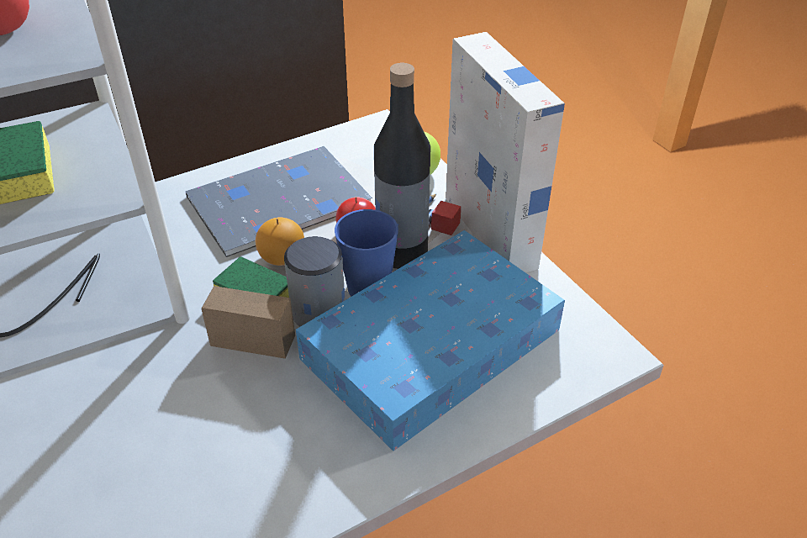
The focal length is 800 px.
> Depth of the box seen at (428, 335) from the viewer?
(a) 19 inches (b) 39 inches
b
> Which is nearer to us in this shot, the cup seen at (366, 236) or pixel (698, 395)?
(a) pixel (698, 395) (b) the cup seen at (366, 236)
b
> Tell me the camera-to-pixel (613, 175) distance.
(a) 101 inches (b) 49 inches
a
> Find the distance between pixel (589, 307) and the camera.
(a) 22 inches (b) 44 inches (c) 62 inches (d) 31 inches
b
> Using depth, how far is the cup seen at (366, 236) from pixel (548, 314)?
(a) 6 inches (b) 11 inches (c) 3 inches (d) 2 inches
b
